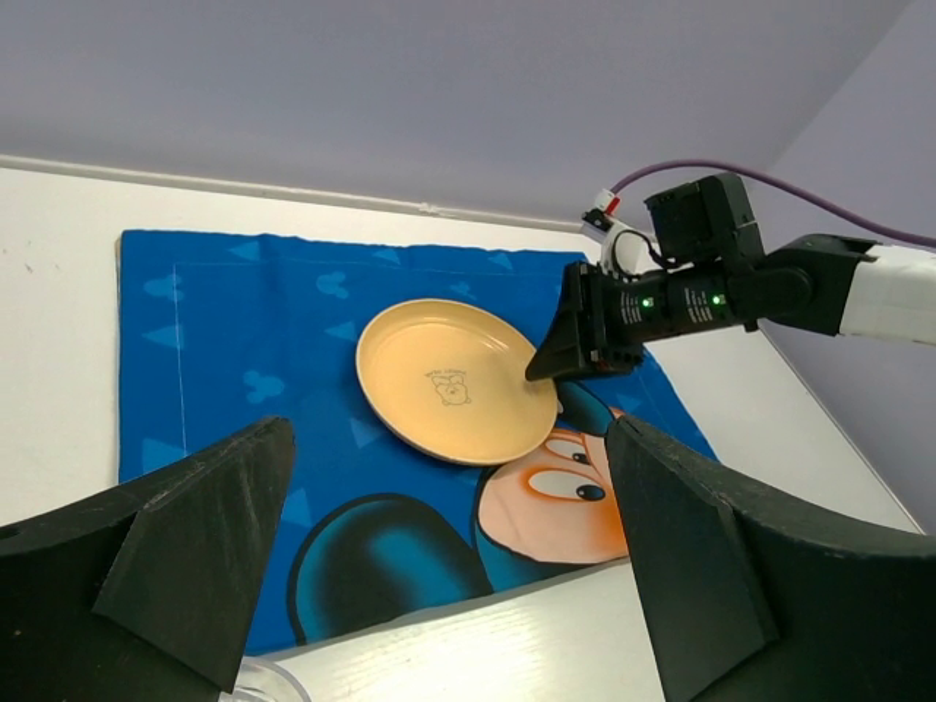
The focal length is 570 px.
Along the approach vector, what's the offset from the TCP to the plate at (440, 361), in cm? Around 27.5 centimetres to go.
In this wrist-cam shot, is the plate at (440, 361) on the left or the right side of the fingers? I'm going with left.
